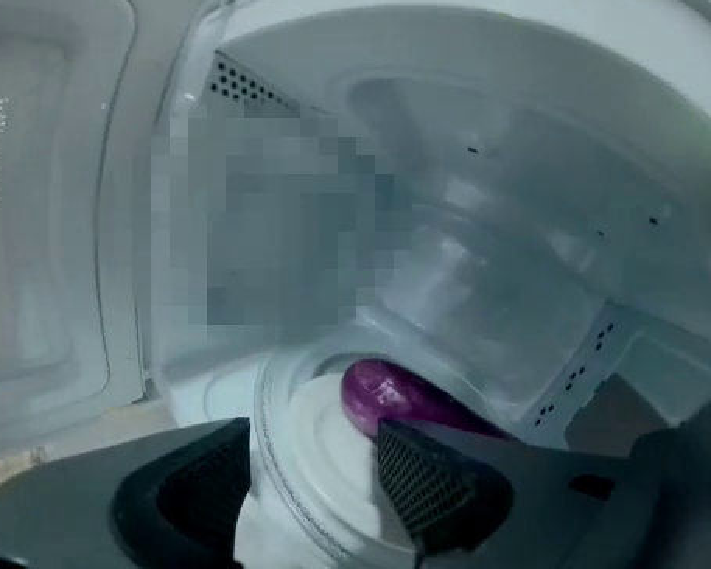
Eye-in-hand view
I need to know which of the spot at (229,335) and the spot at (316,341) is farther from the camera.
It's the spot at (316,341).
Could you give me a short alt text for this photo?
An open gripper reaches into a white microwave with a shiny purple eggplant-like object inside.
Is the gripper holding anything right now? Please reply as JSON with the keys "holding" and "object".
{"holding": false, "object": null}
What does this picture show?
It shows the white interior of what looks like a microwave, with a round turntable, a glossy purple eggplant-shaped item, two dark gripper fingers in front and a pixelated patch on the left.
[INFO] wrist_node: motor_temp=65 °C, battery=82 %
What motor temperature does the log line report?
65 °C
